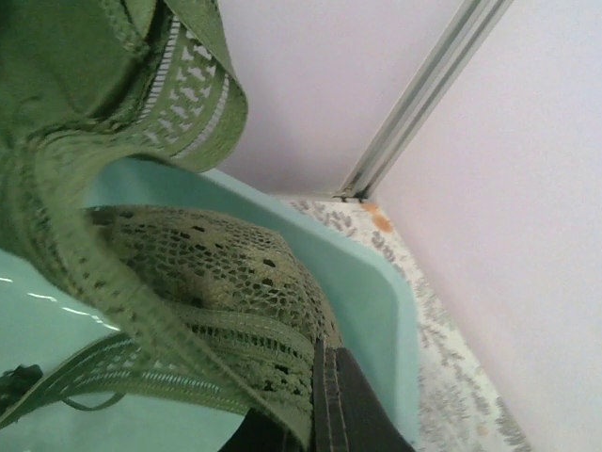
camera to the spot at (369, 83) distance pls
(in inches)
17.7 in.
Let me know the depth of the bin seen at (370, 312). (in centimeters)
Roughly 21.2 cm from the viewpoint.
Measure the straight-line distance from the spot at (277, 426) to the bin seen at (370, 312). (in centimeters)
Looks like 15.8 cm.
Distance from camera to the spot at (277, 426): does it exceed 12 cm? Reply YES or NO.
NO
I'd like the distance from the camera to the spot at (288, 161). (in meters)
Close to 0.498 m.
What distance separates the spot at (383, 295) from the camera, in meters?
Maybe 0.210 m.
